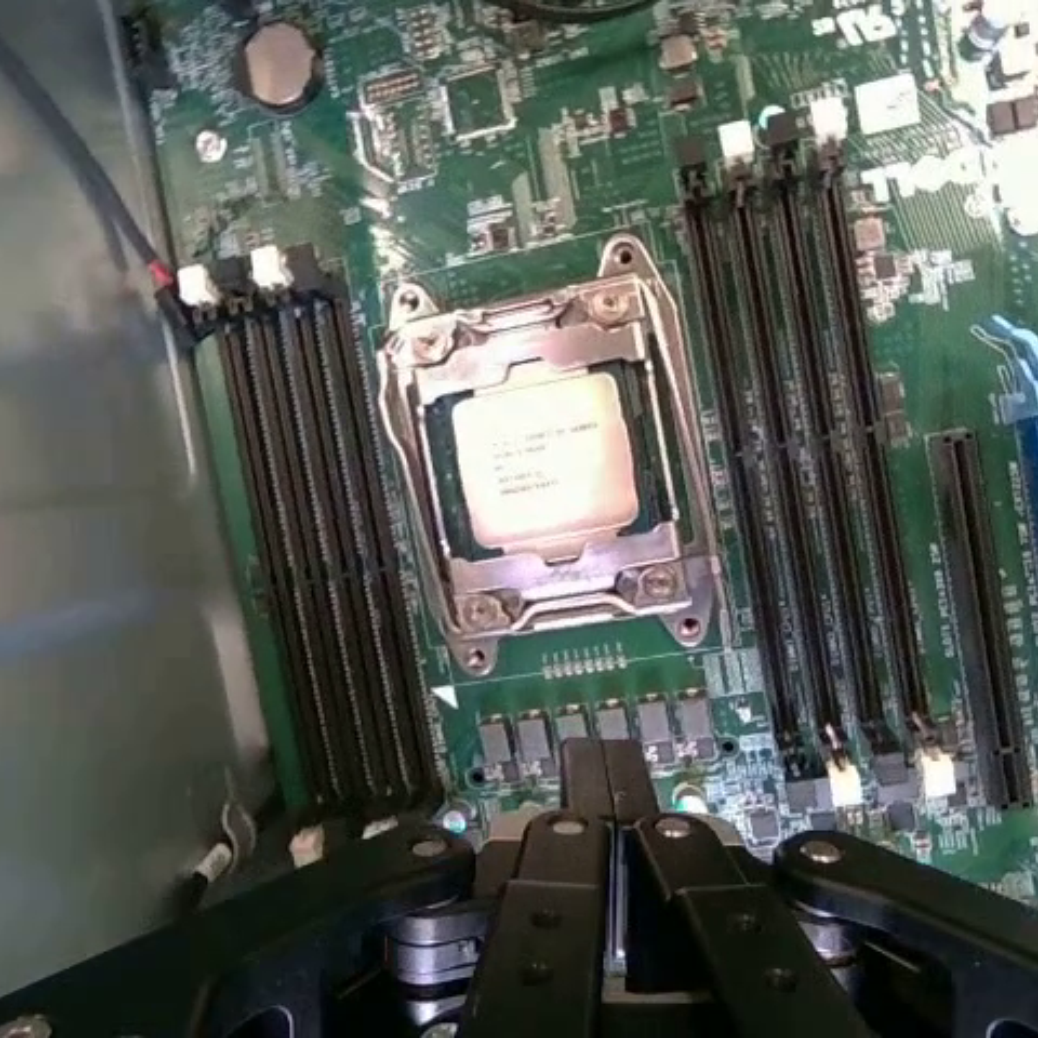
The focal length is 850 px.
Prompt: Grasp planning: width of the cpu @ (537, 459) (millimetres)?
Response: Approximately 42 mm.

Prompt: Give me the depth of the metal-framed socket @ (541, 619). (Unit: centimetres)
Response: Around 21.6 cm.

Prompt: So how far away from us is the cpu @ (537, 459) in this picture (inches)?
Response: Around 8.3 in.

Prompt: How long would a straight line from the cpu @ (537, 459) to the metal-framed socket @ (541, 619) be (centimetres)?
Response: About 4.0 cm.

